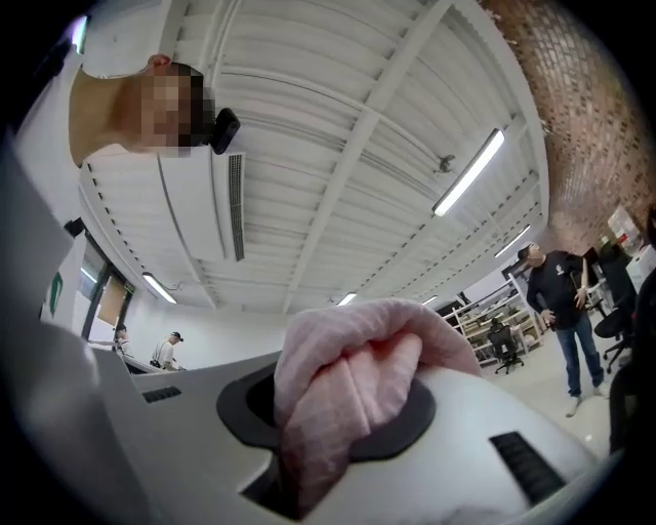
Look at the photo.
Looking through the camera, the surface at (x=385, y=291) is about 4.5 metres away.
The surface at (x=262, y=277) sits 2.9 metres from the camera.
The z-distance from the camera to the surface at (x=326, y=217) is 1.7 metres.
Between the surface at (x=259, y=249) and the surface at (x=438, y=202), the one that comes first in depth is the surface at (x=438, y=202).
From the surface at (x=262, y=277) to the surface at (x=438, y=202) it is 3.1 metres.
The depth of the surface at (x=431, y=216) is 2.2 metres.
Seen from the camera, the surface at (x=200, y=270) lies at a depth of 2.3 metres.
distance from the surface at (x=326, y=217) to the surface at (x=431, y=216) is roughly 1.7 metres
